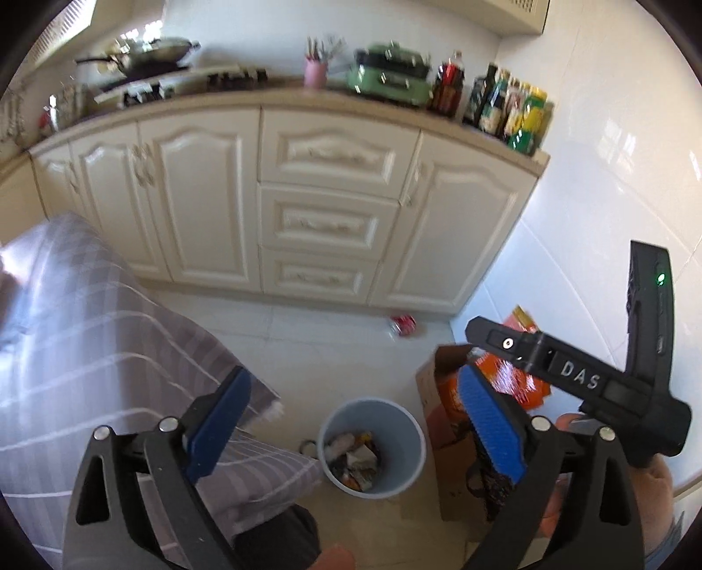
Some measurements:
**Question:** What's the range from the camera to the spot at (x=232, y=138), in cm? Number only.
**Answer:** 57.1

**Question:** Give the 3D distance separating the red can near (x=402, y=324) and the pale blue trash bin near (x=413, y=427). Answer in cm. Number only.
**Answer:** 53.8

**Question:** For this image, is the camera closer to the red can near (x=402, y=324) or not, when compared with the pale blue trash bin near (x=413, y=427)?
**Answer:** no

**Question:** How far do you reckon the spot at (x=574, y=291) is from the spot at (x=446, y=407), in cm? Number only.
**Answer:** 52.1

